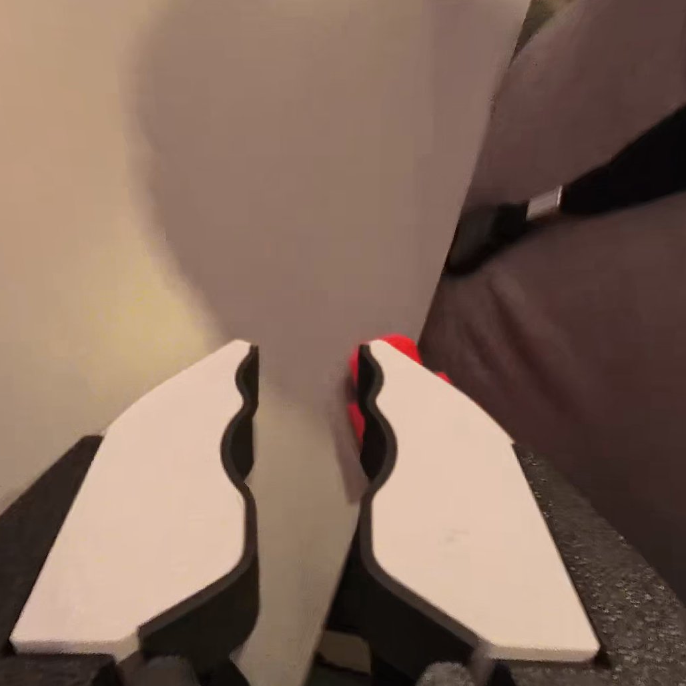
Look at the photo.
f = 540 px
true distance the spot at (658, 19) to the spot at (422, 27): 104 mm
distance camera to the spot at (422, 27): 272 mm
the spot at (65, 31)–the spot at (69, 256) distance: 79 mm
